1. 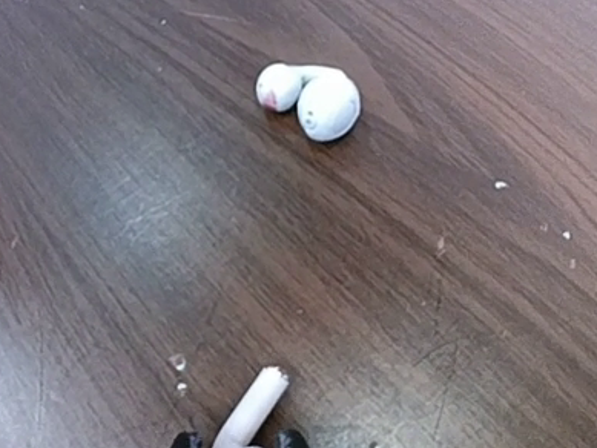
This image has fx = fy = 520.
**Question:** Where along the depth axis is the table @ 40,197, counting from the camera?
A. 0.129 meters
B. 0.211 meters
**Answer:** A

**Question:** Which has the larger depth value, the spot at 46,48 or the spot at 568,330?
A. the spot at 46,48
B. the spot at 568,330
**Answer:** A

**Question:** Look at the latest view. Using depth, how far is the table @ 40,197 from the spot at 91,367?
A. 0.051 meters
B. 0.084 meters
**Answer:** A

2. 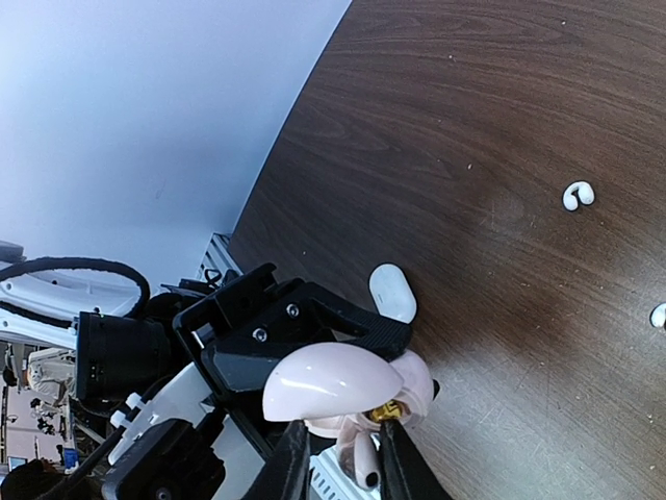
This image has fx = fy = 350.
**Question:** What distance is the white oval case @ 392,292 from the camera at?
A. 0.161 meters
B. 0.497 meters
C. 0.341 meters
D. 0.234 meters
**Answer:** C

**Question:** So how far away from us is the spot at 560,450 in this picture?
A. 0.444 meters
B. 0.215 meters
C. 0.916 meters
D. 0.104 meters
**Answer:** B

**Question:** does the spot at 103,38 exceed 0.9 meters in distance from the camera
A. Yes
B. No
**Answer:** B

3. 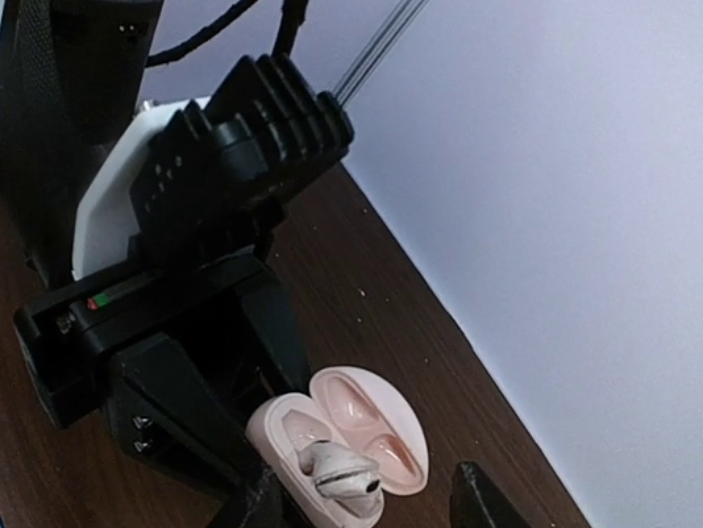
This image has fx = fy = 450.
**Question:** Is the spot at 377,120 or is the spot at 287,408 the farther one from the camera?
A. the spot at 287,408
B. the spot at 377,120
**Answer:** B

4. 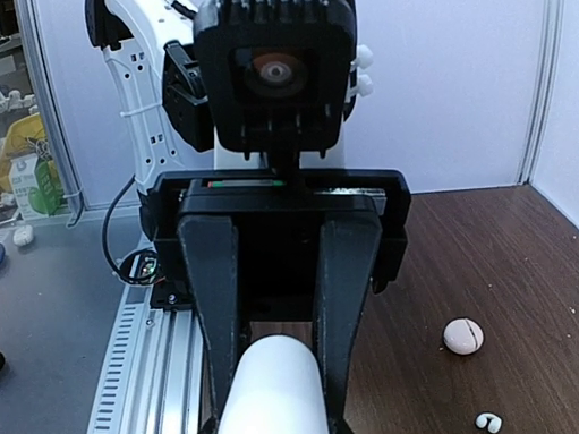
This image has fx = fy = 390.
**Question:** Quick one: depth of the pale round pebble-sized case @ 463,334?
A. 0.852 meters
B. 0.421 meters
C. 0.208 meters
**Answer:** B

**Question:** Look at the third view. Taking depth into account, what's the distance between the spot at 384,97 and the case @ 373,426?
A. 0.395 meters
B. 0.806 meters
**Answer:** B

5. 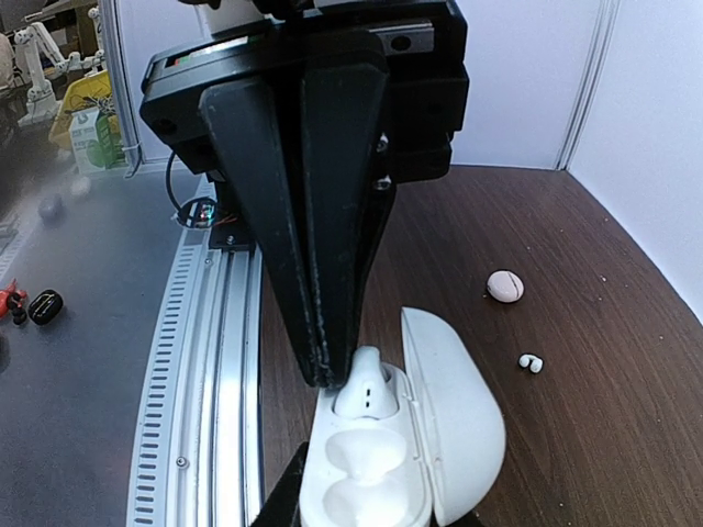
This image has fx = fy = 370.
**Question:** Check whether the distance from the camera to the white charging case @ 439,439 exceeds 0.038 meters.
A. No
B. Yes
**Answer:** B

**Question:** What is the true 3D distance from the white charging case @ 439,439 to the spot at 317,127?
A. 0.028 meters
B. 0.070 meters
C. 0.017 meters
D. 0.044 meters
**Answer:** B

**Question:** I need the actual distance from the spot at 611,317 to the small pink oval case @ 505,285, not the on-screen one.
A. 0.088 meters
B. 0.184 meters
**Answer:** B

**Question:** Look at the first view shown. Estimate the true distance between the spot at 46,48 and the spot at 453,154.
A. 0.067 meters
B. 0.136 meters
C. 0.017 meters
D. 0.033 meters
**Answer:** B

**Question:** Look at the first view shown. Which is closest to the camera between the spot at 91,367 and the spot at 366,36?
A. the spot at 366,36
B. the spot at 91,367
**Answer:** B

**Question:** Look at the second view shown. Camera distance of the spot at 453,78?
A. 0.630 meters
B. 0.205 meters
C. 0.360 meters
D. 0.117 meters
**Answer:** C

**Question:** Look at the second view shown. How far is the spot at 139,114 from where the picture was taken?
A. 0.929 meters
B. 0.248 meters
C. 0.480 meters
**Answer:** C

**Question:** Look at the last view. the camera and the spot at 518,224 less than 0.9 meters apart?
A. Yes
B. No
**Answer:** A

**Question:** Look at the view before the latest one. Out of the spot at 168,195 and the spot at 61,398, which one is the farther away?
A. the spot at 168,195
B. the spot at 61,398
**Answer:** B

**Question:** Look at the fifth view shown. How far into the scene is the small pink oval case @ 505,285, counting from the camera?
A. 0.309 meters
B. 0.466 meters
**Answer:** B

